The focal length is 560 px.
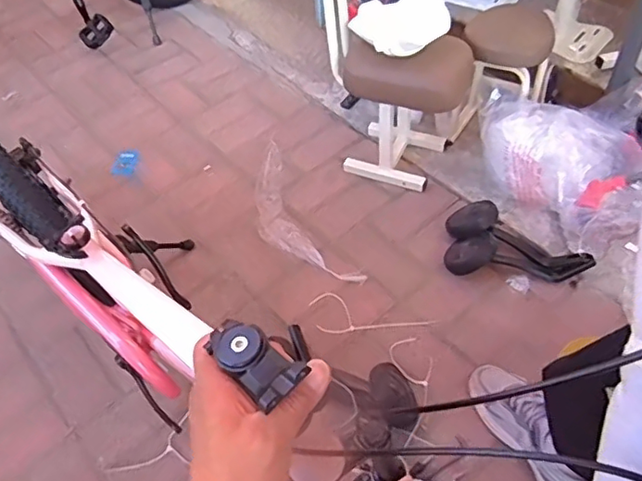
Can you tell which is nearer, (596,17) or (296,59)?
(596,17)

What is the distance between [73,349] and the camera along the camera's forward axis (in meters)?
1.07

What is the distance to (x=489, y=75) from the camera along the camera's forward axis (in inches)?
53.73

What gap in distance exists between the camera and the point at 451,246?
1.13m

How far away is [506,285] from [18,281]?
1.00m

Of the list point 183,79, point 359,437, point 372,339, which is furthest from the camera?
point 183,79

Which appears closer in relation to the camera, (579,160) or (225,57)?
(579,160)

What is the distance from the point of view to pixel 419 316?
1.08 m

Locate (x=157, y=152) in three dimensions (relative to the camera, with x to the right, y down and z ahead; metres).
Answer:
(-0.412, -0.222, 1.408)

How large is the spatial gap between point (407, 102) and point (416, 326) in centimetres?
44.2

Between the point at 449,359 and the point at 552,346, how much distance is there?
18.6cm

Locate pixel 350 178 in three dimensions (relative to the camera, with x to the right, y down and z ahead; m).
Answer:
(0.069, -0.146, 1.321)

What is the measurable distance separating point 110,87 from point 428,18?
92.7 centimetres

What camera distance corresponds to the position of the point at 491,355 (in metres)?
1.03

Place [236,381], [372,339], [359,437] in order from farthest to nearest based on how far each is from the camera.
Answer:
[372,339]
[359,437]
[236,381]

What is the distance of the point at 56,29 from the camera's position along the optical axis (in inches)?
70.13

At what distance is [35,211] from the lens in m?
0.81

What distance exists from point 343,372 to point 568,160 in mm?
593

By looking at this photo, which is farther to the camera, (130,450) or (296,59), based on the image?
(296,59)

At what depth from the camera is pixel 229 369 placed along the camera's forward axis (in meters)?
0.37

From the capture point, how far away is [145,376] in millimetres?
809

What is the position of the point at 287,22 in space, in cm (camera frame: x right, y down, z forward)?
(-10.7, -69.7, 180.0)

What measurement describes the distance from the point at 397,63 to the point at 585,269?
1.741ft
